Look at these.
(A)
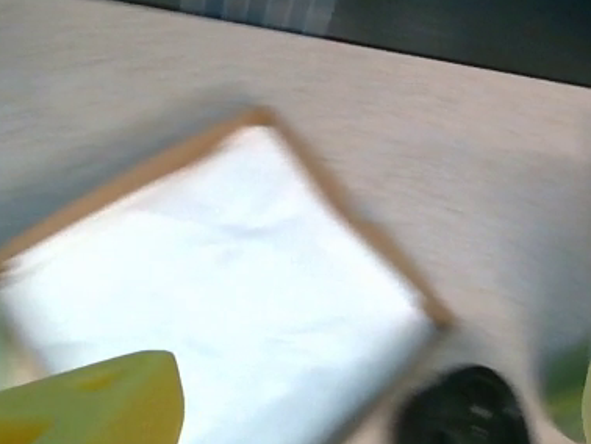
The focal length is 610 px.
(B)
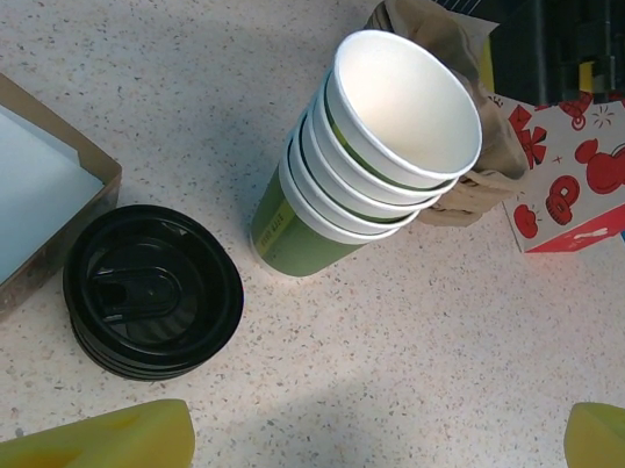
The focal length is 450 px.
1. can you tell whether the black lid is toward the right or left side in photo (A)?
Right
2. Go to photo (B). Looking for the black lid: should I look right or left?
Left
